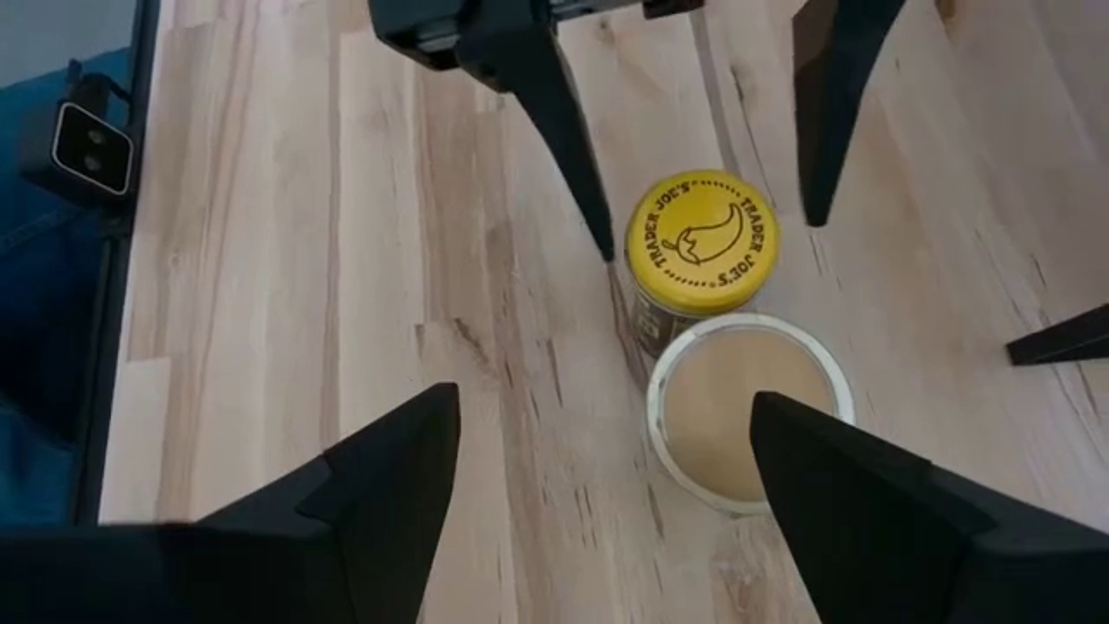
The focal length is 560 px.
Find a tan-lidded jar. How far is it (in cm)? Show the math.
Location: (745, 354)
Endpoints: (673, 476), (809, 334)
Size in the image = √((809 - 673)² + (476 - 334)²) = 197 px
True size ≈ 5.8 cm
Depth = focal length × true size / size in the image = 560 × 5.8 / 197 = 16.5 cm
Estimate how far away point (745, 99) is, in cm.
31.3
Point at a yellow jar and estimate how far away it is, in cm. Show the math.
Location: (702, 227)
Endpoints: (636, 283), (766, 203)
Size in the image = √((766 - 636)² + (283 - 203)²) = 153 px
True size ≈ 4.9 cm
Depth = focal length × true size / size in the image = 560 × 4.9 / 153 = 17.9 cm
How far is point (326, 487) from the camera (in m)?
0.066
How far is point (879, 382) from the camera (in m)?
0.261
